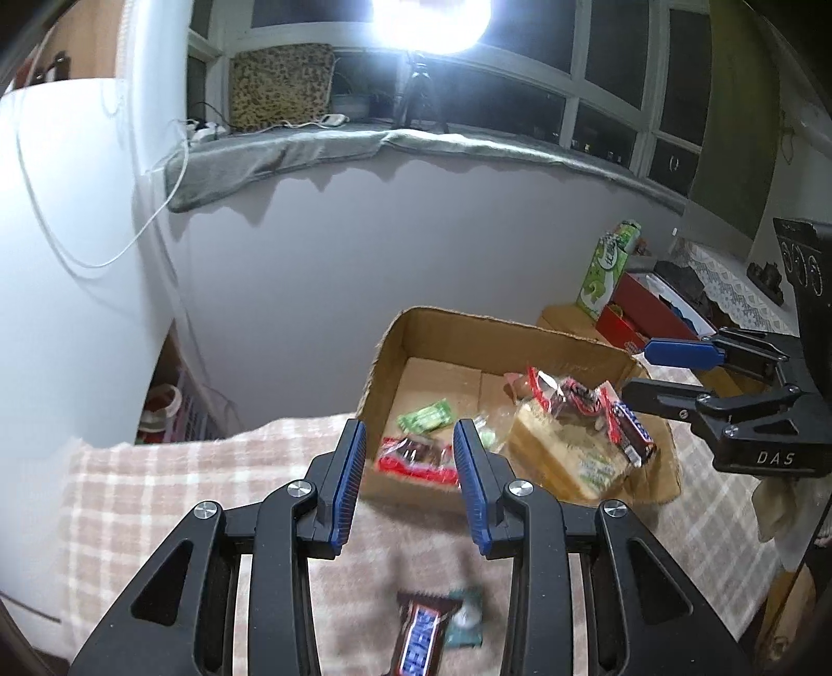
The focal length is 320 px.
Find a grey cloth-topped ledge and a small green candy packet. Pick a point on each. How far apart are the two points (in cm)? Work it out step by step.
Grey cloth-topped ledge: pixel (223, 165), depth ≈ 41.5 cm
Small green candy packet: pixel (434, 416), depth ≈ 27.6 cm
Difference across the image ≈ 50.2 cm
Depth difference = 41.5 - 27.6 = 13.9 cm
Total distance = √(difference across the image² + depth difference²) = √(50.2² + 13.9²) = 52.1 cm
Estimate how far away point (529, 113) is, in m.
1.152
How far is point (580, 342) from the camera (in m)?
0.289
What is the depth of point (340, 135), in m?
0.458
